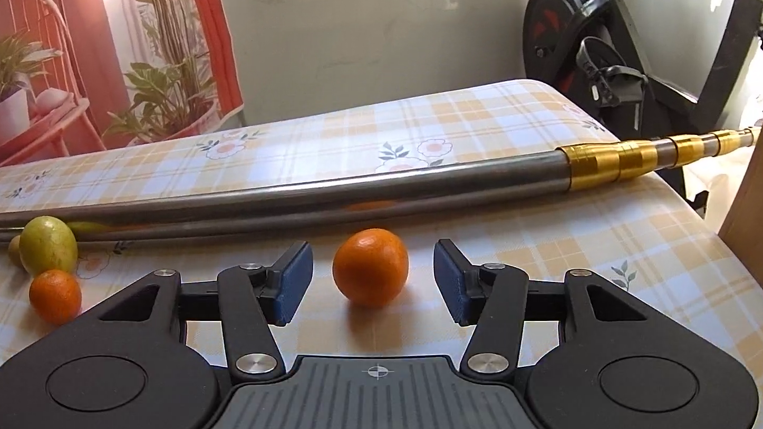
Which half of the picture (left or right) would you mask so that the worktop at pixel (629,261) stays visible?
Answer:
left
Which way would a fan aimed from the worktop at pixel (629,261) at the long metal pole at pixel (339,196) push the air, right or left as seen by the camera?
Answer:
left
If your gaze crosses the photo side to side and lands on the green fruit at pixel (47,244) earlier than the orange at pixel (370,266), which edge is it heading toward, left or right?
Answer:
right
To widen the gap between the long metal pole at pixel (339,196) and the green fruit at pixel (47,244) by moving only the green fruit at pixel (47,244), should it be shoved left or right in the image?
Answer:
left
